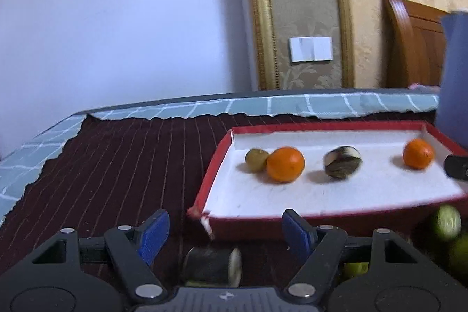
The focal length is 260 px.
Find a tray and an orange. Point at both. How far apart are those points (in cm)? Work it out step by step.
Tray: at (239, 205), depth ≈ 26.5 cm
Orange: at (285, 162), depth ≈ 28.1 cm
Difference in the image plane ≈ 6.7 cm
Depth difference = 28.1 - 26.5 = 1.6 cm
Total distance = √(difference in the image plane² + depth difference²) = √(6.7² + 1.6²) = 6.9 cm
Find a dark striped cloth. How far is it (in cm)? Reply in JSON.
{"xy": [121, 170], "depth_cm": 36.9}
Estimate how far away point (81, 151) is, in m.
0.45
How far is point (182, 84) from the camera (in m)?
0.96
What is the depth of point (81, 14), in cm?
79.6
